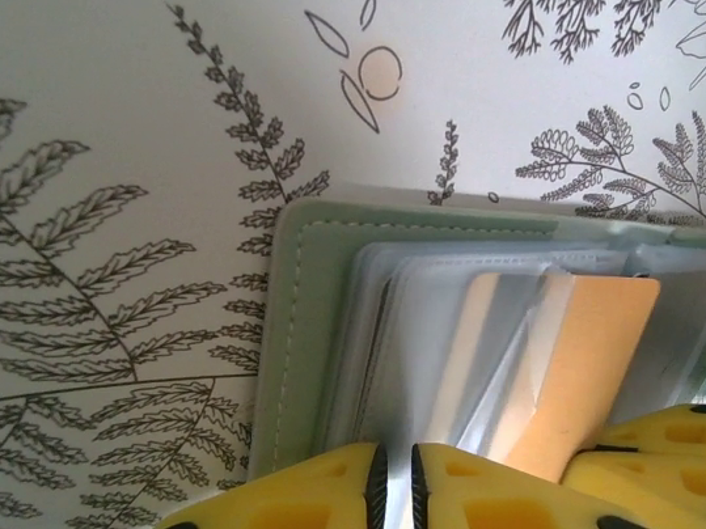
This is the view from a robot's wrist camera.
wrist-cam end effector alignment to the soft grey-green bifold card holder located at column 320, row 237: 0.012 meters to the left, 0.043 meters up
